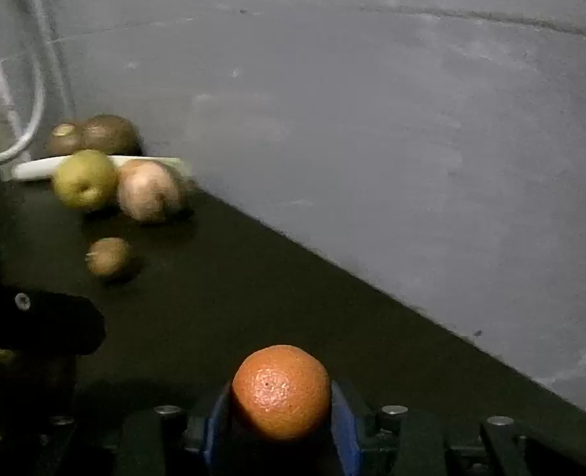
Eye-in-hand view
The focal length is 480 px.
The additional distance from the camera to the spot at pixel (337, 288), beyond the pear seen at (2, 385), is 12.1 centimeters.
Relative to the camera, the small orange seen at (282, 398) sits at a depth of 12.0 centimeters.
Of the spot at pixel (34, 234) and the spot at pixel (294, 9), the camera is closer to the spot at pixel (294, 9).
